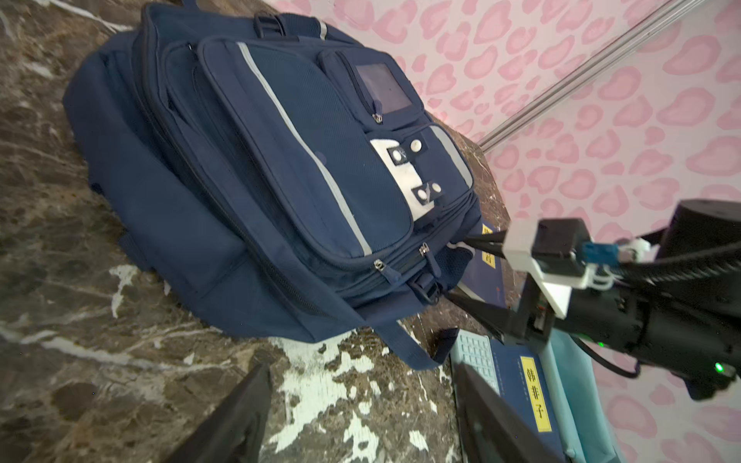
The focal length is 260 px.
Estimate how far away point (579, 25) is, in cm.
54.9
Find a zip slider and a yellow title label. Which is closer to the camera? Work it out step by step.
Zip slider: pixel (425, 253), depth: about 29.5 cm
Yellow title label: pixel (528, 364), depth: about 41.7 cm
Depths: 29.5 < 41.7
Closer: zip slider
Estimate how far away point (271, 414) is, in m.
0.187
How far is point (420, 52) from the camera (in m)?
0.537
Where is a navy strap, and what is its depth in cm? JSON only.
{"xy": [392, 332], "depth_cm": 27.1}
